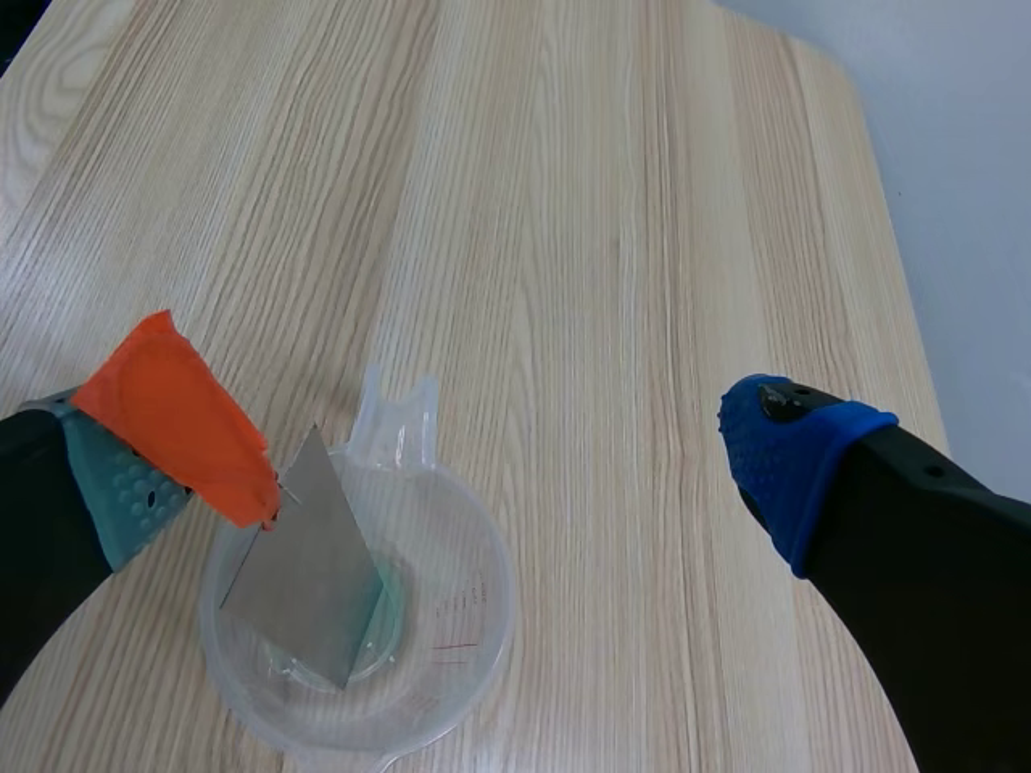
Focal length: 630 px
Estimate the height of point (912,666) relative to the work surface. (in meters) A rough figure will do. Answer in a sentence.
It's 0.23 metres up.
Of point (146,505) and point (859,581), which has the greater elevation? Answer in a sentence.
Point (859,581) is higher.
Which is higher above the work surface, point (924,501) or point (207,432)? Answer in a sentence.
It's point (924,501).
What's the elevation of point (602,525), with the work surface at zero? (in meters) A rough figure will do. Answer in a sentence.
It's 0.00 metres up.
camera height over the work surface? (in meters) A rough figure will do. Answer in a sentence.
The camera is at 0.29 metres.
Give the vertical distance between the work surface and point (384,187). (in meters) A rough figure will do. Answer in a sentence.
Its height is 0.00 metres.
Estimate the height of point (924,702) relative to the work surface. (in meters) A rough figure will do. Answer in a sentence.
Its height is 0.23 metres.
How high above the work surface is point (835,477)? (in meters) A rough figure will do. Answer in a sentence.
It's 0.23 metres up.
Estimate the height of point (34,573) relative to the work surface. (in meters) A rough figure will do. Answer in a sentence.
Its height is 0.19 metres.
